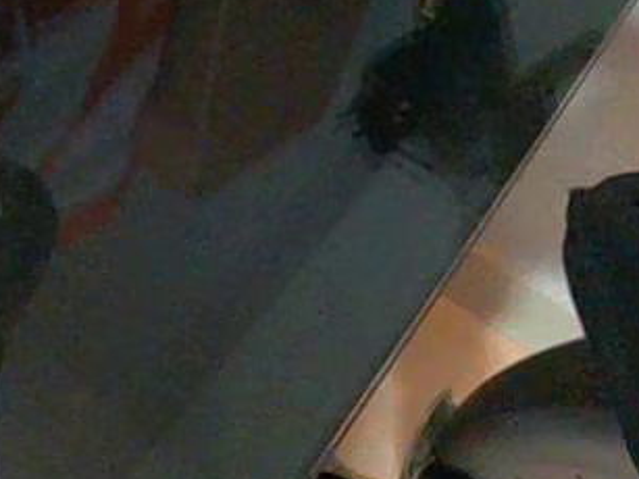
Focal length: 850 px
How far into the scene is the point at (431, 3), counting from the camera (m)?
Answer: 0.330
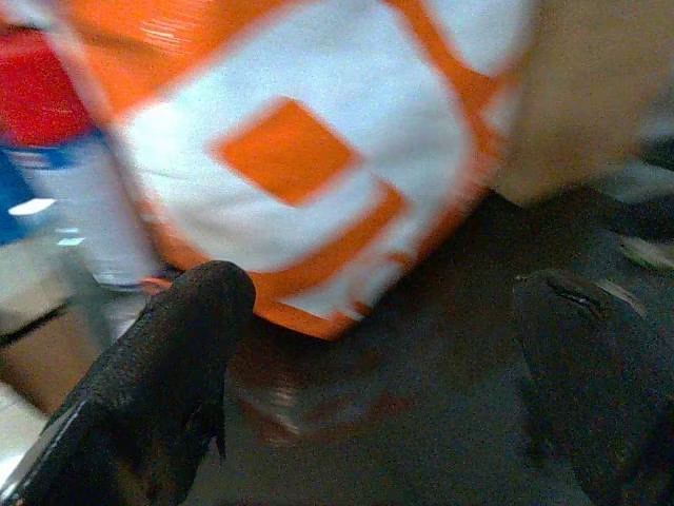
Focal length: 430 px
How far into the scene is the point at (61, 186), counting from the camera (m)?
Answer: 0.300
